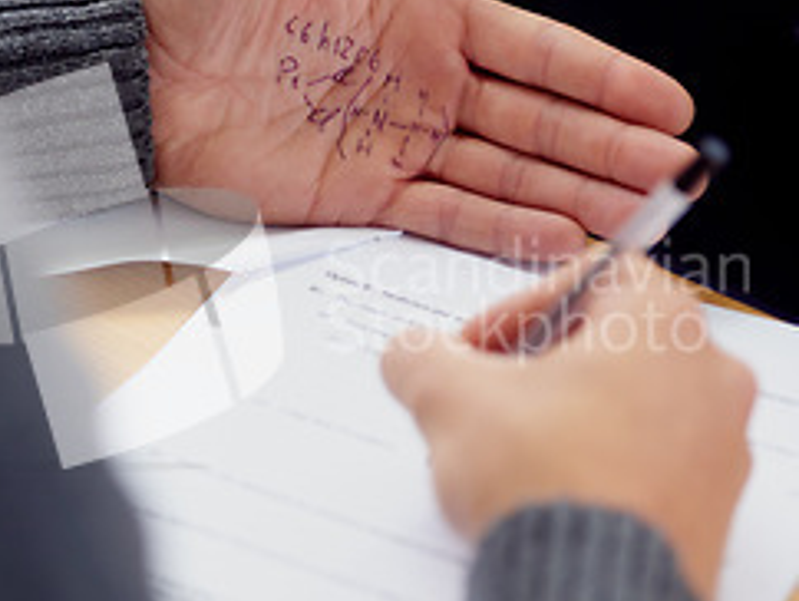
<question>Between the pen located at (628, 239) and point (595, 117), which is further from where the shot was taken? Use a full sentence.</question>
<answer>For point (595, 117) versus the pen located at (628, 239), the deeper object is point (595, 117).</answer>
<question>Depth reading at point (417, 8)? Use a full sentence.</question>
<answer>The z-distance from the camera to point (417, 8) is 80.4 centimeters.</answer>
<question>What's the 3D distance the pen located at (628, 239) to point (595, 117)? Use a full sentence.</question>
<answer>Point (595, 117) lies at a distance from the pen located at (628, 239) of about 12.1 centimeters.</answer>
